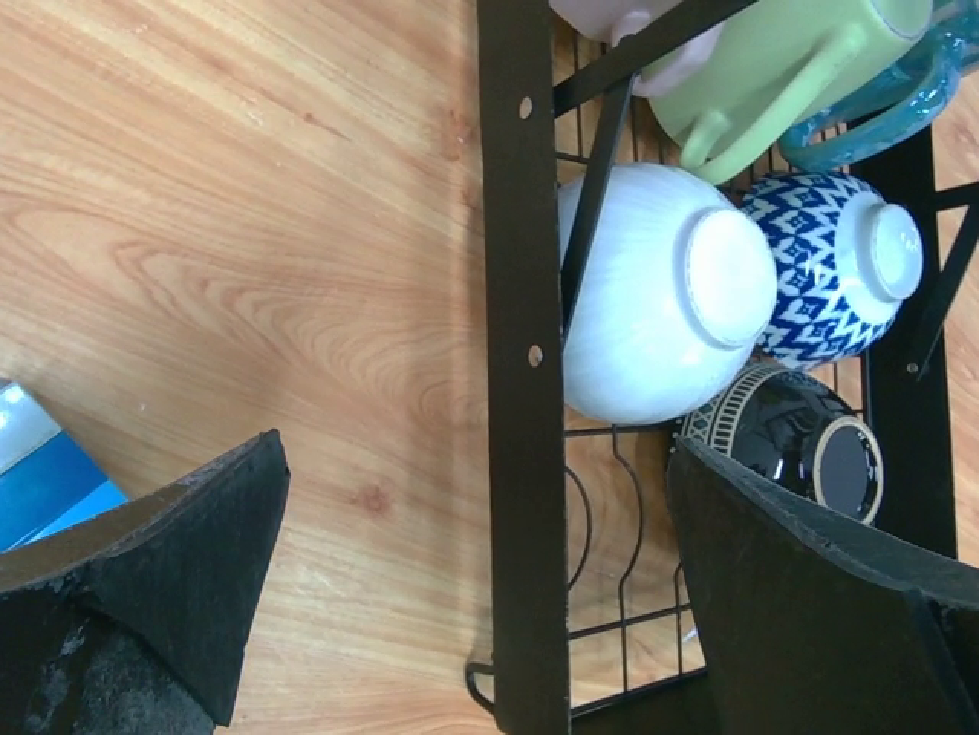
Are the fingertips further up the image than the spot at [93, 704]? Yes.
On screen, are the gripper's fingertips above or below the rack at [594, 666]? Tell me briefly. In the picture, the gripper's fingertips are above the rack at [594, 666].
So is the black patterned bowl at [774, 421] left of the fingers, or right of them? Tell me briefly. Right!
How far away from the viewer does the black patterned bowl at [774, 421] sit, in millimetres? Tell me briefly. About 297 mm.
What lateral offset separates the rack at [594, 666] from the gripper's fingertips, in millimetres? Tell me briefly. It's 56 mm right.
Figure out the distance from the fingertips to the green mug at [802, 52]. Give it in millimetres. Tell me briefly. 228 mm, roughly.
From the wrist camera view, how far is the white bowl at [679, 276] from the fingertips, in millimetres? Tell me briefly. It measures 132 mm.
